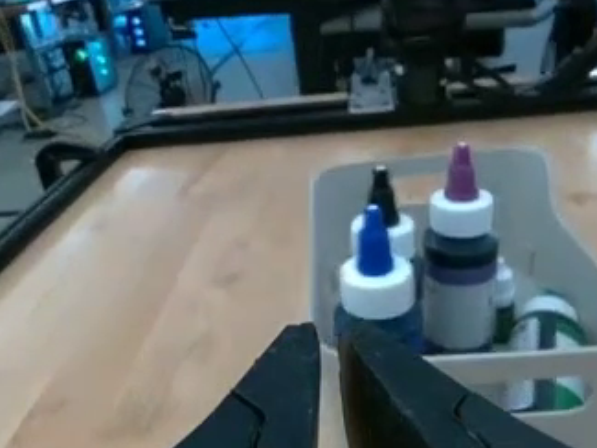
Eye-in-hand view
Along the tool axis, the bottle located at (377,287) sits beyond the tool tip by 102 mm.
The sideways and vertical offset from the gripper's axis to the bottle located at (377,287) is 30 mm right and 38 mm down.
